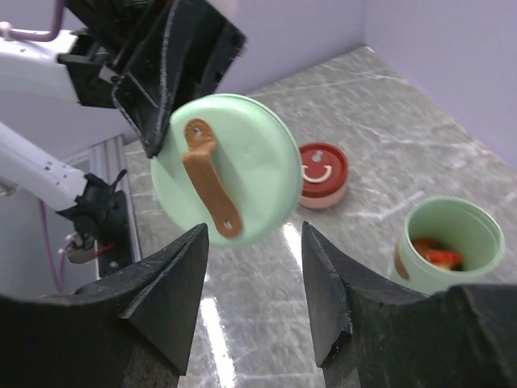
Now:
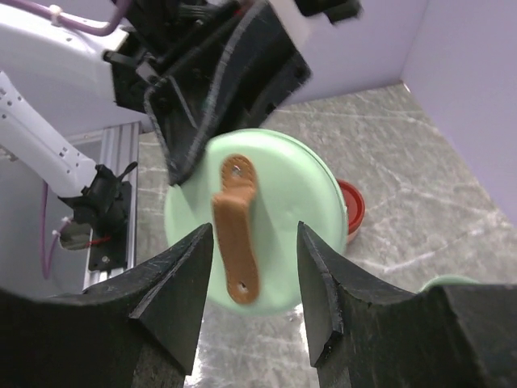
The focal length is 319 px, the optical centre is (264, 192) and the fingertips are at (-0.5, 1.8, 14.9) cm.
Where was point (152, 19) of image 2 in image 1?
[101, 16]
